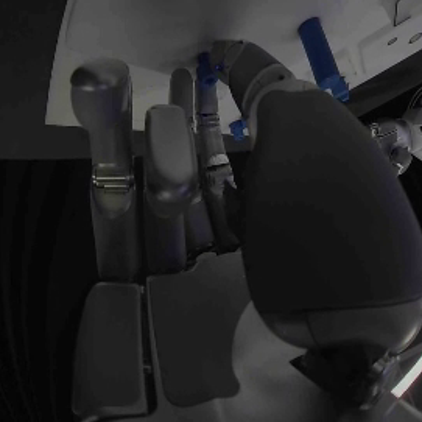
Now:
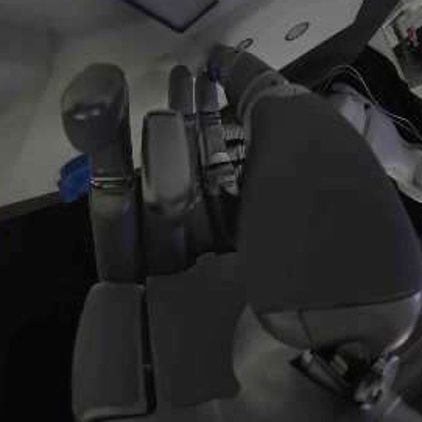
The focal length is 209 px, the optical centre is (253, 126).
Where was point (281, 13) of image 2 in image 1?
[413, 25]
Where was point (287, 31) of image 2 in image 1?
[410, 37]
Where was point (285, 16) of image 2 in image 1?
[414, 27]
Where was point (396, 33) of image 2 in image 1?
out of view
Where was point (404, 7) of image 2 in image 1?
out of view
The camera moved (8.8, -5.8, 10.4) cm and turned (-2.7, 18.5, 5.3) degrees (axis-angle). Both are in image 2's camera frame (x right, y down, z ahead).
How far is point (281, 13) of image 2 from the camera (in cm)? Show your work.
Same point in image 1: (413, 25)
Lens distortion: too large to triangulate
Estimated depth: about 12.5 cm
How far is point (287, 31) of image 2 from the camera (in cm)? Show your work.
Same point in image 1: (410, 37)
Lens distortion: too large to triangulate
Estimated depth: about 15.6 cm
